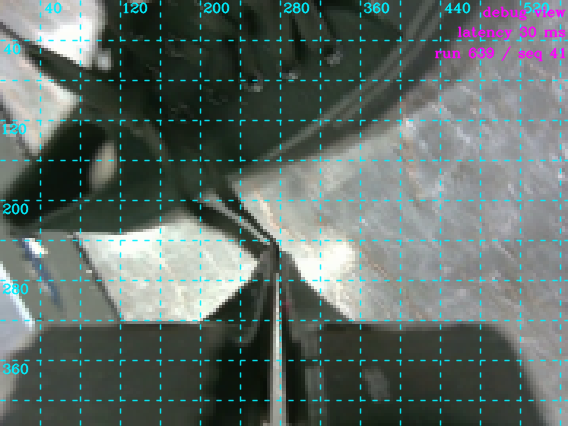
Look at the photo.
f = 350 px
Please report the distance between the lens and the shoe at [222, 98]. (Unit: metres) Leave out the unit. 0.14
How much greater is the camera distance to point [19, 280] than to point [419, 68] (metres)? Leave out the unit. 0.19
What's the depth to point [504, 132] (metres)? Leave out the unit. 0.14
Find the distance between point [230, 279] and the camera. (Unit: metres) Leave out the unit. 0.22
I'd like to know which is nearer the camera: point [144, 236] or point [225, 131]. point [225, 131]
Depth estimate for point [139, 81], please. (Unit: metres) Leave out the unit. 0.14
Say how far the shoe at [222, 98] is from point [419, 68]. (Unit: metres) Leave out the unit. 0.08
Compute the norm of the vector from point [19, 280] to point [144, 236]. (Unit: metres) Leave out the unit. 0.18
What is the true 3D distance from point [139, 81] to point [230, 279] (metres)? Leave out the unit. 0.13
